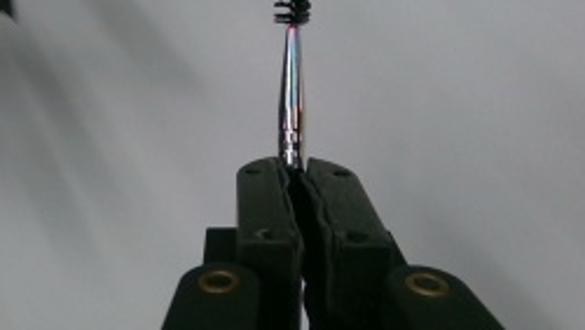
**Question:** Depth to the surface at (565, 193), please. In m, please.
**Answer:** 0.191 meters.

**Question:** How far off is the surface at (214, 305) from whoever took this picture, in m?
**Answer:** 0.064 meters.

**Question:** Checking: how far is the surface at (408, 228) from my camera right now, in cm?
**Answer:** 19.3 centimeters.

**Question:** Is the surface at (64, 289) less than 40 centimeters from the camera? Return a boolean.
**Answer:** True

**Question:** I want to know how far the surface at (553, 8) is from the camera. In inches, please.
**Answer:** 8.8 inches.

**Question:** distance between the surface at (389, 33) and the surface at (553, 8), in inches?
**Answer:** 2.6 inches.

